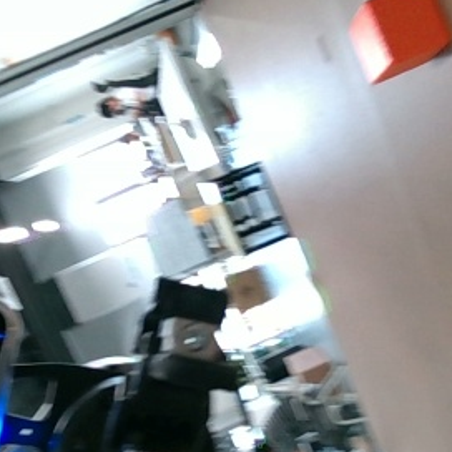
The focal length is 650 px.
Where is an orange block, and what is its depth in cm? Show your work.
Pixel: (397, 30)
Edge pixels: (354, 49), (441, 11)
Size in the image = sqrt((441 - 354)**2 + (49 - 11)**2) = 95 px
Real size ~ 6.8 cm
Depth = focal length * real size / size in the image = 650 * 6.8 / 95 = 46.5 cm
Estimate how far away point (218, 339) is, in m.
0.252
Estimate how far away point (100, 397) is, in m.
0.269
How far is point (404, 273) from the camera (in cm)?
78.0
